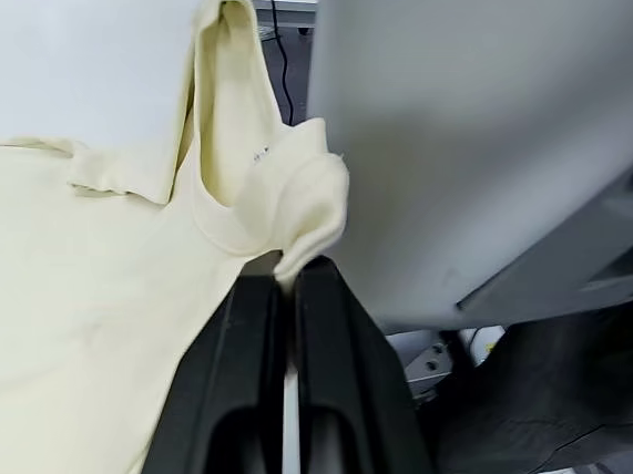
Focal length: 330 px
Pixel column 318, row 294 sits 6.8 cm from the camera.
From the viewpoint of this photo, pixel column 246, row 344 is 6.1 cm away.
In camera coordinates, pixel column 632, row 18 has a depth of 8.8 cm.
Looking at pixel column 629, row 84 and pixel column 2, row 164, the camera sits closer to pixel column 629, row 84.
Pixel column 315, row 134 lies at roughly 10.5 cm from the camera.
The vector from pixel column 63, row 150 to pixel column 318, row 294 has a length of 33.0 cm.
